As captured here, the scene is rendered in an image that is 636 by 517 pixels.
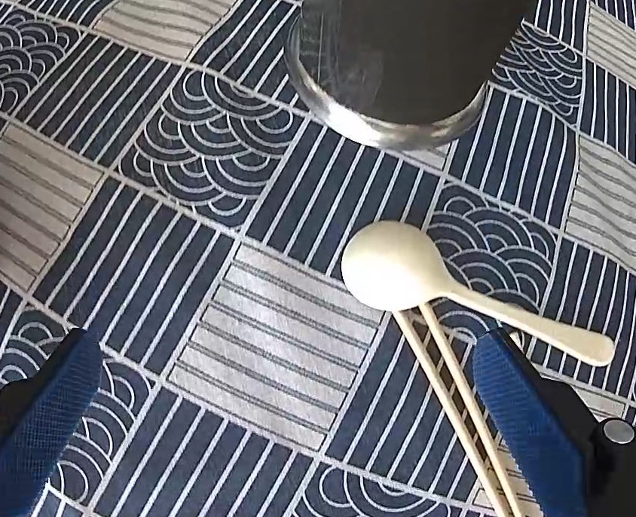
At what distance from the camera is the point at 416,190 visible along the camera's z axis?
0.224 m

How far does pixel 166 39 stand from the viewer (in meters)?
0.233

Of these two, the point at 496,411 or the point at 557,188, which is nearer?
the point at 496,411

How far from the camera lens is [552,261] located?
0.223m

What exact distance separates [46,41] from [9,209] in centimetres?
11.3

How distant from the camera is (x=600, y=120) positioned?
0.824ft

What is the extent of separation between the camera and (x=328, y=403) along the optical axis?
19.3 cm

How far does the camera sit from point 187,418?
0.185 meters

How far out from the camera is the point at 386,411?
0.637 ft

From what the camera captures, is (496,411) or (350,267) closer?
(496,411)

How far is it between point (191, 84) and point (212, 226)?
0.262 feet

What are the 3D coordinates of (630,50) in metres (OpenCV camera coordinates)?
(0.250, -0.152, 0.276)

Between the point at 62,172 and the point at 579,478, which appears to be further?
the point at 62,172

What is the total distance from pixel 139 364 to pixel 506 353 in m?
0.151

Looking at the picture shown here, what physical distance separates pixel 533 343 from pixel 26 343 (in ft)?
0.787

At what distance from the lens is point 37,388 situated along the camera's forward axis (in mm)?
79

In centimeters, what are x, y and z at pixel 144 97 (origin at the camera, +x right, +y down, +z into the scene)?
(-9.2, -8.4, 22.3)
